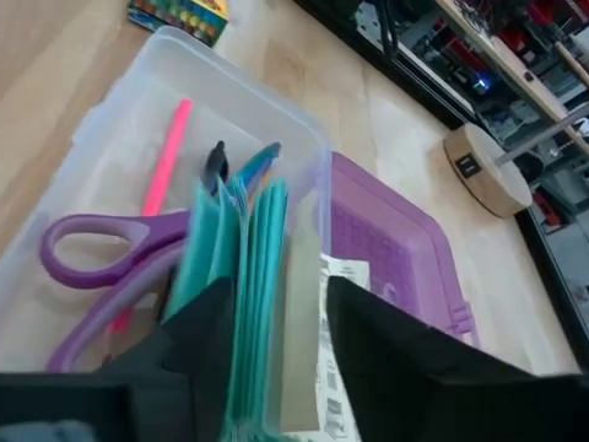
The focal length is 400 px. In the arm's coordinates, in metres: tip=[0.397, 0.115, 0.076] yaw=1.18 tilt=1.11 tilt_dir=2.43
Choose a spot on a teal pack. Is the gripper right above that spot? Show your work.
Teal pack: pixel (252, 276)
Spot straight below the gripper: (264, 300)
Gap right in the picture: about -0.004 m
Gap up in the picture: about 0.007 m
Picture right, in the arm's axes = (cos(yaw), sin(yaw)) = (cos(1.18), sin(1.18)) = (0.381, 0.925)
Picture up, in the arm's axes = (-sin(yaw), cos(yaw)) = (-0.925, 0.381)
Move = gap right * picture right + gap up * picture up = -0.004 * (0.381, 0.925) + 0.007 * (-0.925, 0.381) = (-0.008, -0.001) m
New position = tip + move = (0.397, 0.115) + (-0.008, -0.001) = (0.389, 0.114) m
Length of the move = sqrt((-0.008)^2 + (-0.001)^2) = 0.008 m
Lined up (within 0.02 m)? 0.008 < 0.02, so yes
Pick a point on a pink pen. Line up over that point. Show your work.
Pink pen: pixel (168, 155)
Spot straight below the gripper: (264, 300)
Gap right in the picture: about -0.013 m
Gap up in the picture: about 0.117 m
Picture right, in the arm's axes = (cos(yaw), sin(yaw)) = (cos(1.18), sin(1.18)) = (0.381, 0.925)
Picture up, in the arm's axes = (-sin(yaw), cos(yaw)) = (-0.925, 0.381)
Move = gap right * picture right + gap up * picture up = -0.013 * (0.381, 0.925) + 0.117 * (-0.925, 0.381) = (-0.113, 0.033) m
New position = tip + move = (0.397, 0.115) + (-0.113, 0.033) = (0.284, 0.148) m
Length of the move = sqrt((-0.113)^2 + 0.033^2) = 0.118 m
Lined up to begin with (within 0.02 m)? 0.118 >= 0.02, so no
